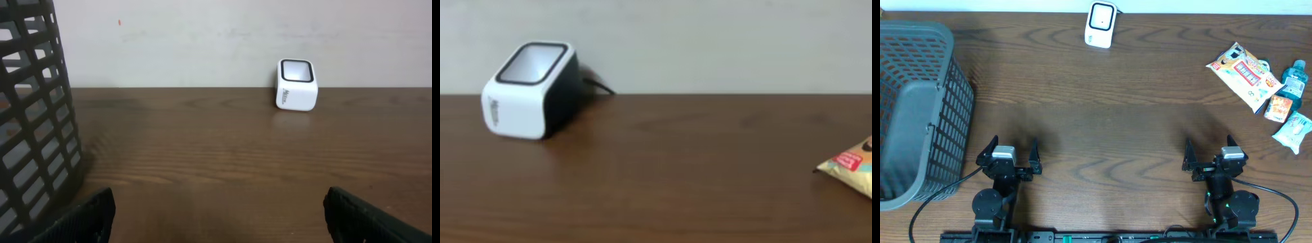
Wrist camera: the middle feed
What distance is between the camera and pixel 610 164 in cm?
47.1

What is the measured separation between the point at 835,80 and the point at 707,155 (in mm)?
237

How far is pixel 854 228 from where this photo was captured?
0.337 metres

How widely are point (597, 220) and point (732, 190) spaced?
0.427ft

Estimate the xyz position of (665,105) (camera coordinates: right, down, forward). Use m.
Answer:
(0.015, -0.022, 0.597)

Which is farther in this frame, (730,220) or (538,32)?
(538,32)

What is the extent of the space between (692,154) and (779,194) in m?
0.119

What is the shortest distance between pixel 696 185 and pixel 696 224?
0.060 meters

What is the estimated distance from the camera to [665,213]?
1.260ft

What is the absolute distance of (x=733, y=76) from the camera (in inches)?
23.51

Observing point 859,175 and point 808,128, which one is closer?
point 859,175

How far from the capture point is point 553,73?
531 mm

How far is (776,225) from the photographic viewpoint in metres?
0.352

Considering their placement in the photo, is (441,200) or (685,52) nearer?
(441,200)

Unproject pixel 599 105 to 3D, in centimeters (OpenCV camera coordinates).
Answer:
(-7.8, -2.2, 61.6)

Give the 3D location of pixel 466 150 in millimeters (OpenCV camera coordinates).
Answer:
(-223, 36, 531)

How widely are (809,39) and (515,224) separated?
1.383ft

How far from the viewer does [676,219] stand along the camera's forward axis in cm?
37.6

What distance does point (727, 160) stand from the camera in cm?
45.3

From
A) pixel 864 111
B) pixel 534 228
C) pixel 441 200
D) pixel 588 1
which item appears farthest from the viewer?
pixel 588 1

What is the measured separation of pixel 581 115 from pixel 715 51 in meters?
0.204

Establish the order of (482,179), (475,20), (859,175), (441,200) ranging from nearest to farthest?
(859,175)
(441,200)
(482,179)
(475,20)

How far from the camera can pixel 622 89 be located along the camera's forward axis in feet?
2.104
